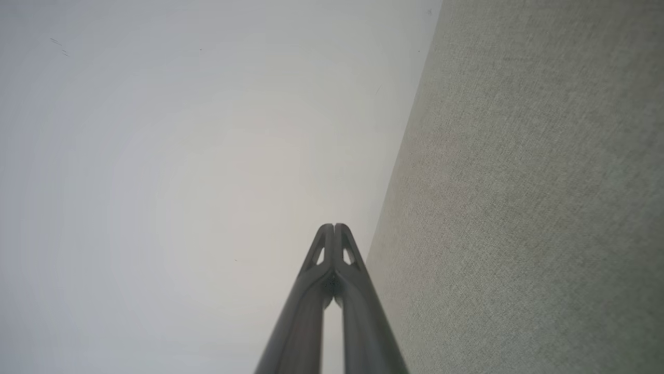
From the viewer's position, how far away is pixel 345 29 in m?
0.42
